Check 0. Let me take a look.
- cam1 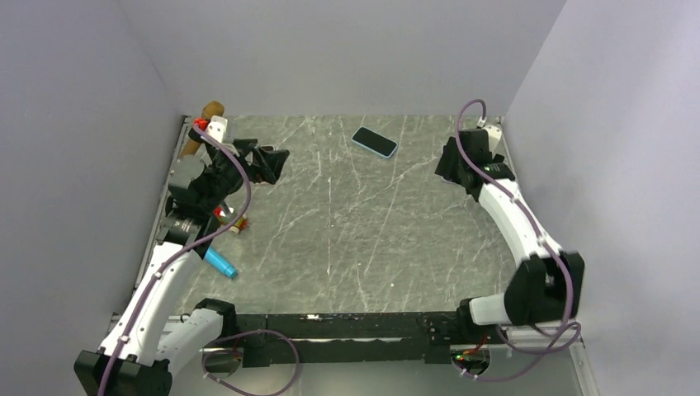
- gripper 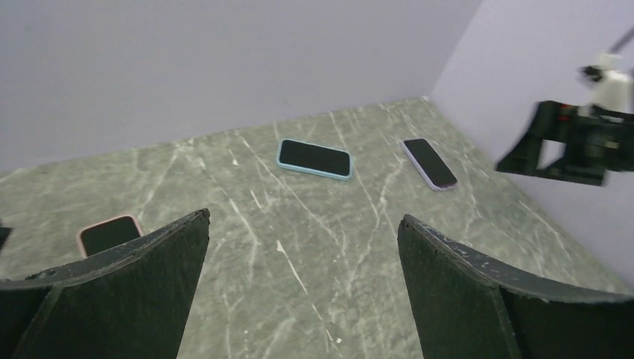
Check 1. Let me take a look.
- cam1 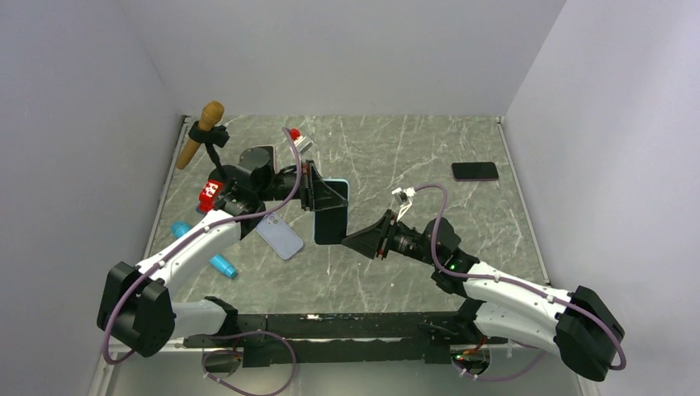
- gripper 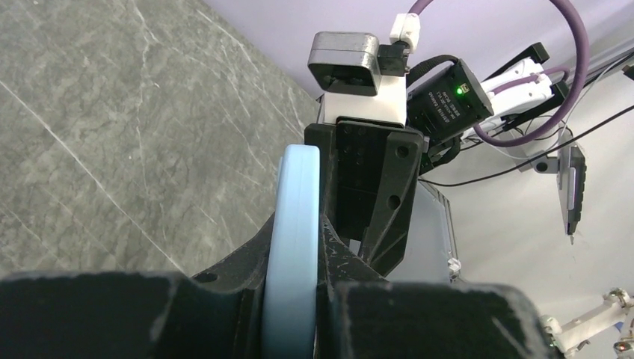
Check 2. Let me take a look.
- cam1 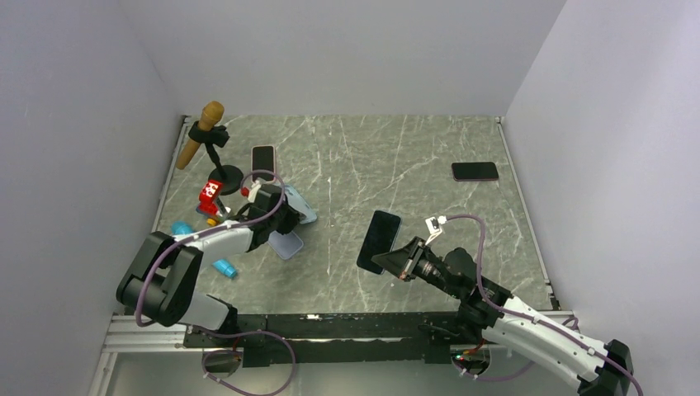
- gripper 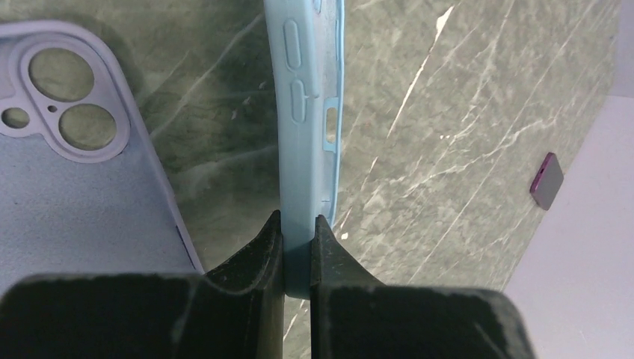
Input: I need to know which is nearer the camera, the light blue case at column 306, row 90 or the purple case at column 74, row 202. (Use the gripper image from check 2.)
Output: The light blue case
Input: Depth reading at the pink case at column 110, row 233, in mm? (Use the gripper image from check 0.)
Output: 457 millimeters
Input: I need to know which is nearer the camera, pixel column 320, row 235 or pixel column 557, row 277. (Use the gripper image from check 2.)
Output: Pixel column 320, row 235
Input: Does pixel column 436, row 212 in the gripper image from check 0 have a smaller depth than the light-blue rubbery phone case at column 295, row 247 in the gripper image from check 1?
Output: No
